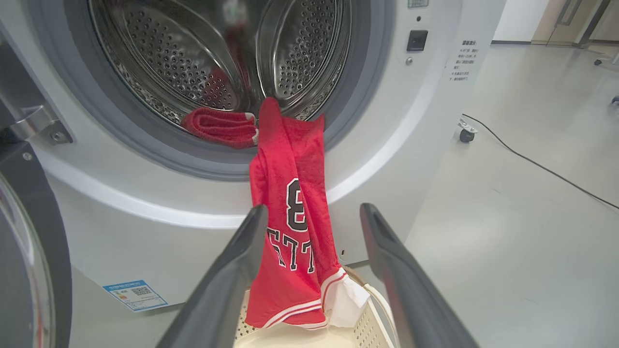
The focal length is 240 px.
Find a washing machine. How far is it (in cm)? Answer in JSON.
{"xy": [166, 175], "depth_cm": 25.2}
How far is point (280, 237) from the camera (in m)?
0.28
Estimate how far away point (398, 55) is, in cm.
25.0
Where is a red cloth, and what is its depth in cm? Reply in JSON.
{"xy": [302, 269], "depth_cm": 29.7}
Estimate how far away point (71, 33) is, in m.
0.16
